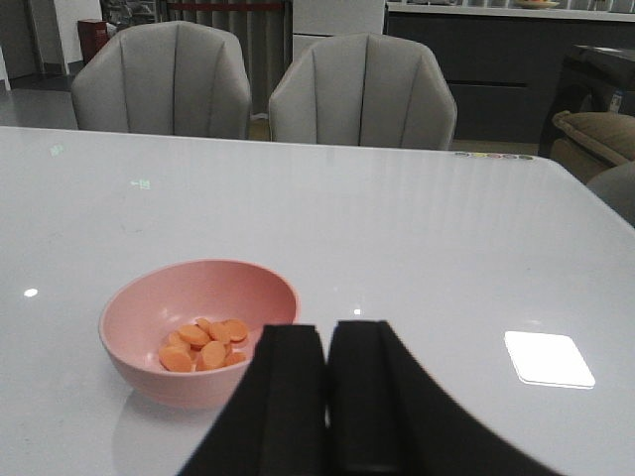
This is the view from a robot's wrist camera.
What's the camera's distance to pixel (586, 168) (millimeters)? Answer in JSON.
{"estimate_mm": 1434}
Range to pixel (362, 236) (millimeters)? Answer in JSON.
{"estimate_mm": 585}
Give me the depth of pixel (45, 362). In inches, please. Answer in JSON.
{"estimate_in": 14.7}
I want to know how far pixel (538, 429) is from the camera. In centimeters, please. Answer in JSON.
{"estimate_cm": 33.5}
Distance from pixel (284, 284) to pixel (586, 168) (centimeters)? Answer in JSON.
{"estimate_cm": 135.1}
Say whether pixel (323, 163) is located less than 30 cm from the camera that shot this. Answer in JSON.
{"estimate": false}
